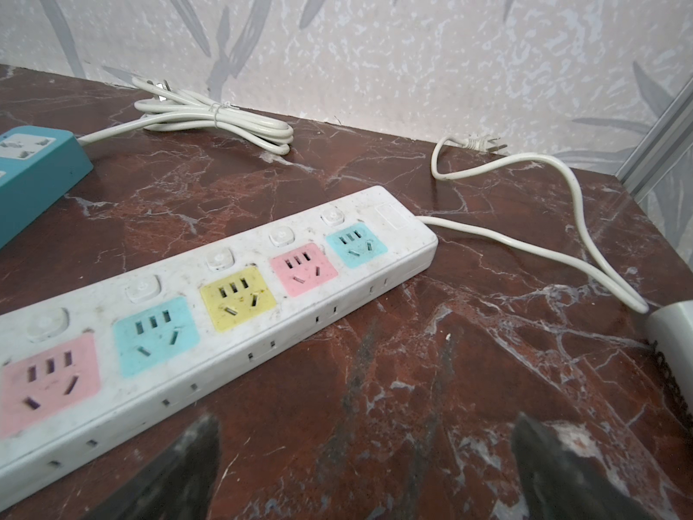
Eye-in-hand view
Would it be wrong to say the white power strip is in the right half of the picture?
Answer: yes
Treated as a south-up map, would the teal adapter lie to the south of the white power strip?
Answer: yes
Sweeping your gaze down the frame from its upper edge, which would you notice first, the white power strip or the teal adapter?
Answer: the teal adapter
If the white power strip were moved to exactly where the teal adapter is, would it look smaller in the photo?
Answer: yes
